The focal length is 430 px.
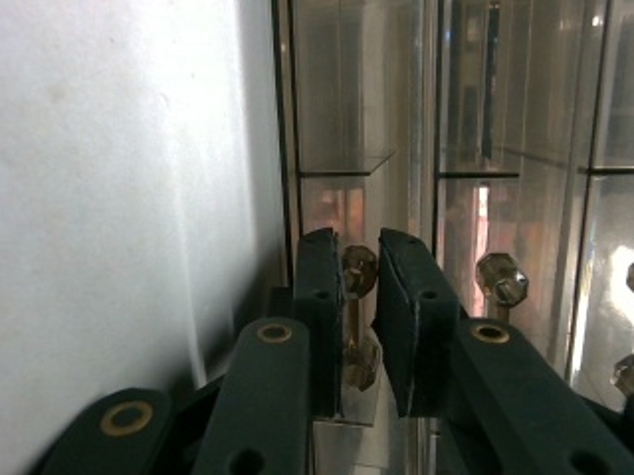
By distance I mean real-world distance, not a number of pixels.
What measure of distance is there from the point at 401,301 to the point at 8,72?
2.48 inches

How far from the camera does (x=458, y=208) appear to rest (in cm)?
10.1

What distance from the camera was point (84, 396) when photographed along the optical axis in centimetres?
4.4

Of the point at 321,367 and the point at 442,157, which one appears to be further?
the point at 442,157

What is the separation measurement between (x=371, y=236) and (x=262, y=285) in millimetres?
27

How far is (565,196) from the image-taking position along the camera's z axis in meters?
0.096

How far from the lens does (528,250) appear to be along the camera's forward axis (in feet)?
0.327

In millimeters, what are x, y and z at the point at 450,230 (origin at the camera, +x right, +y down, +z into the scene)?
(32, -2, 102)

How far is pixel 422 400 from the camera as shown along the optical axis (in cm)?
7.2

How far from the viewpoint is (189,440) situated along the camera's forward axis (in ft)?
0.171

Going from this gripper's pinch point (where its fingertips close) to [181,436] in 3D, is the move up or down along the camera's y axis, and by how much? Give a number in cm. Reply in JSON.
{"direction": "down", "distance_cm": 1.6}

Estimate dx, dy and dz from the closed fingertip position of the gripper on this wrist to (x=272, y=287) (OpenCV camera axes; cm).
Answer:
(-2.0, 0.5, -1.5)

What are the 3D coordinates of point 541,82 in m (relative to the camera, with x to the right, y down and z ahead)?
(0.048, -0.033, 0.091)

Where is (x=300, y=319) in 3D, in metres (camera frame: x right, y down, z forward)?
(-0.003, 0.013, 0.070)

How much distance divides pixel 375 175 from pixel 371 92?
19 mm

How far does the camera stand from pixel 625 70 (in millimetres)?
88

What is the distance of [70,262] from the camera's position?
0.045m

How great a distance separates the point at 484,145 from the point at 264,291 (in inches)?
2.31

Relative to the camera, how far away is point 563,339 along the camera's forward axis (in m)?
0.100

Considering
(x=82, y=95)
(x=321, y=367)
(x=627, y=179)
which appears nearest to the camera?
(x=82, y=95)

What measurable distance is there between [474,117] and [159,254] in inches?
2.89

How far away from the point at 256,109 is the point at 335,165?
0.022 m

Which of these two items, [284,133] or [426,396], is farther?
[284,133]

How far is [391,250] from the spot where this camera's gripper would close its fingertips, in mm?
25

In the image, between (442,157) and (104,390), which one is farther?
(442,157)

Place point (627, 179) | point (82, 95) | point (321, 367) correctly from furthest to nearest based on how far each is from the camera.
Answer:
point (627, 179) → point (321, 367) → point (82, 95)

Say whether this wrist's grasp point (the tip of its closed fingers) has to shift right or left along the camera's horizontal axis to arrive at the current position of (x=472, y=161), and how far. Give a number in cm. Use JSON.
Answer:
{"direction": "right", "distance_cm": 2.6}
